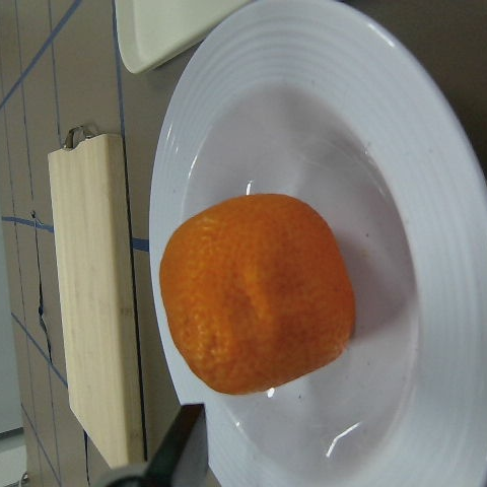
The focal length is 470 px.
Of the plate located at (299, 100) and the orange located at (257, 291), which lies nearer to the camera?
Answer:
the orange
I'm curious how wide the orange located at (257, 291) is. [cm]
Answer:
6.5 cm
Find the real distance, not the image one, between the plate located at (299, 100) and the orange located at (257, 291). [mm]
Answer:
75 mm
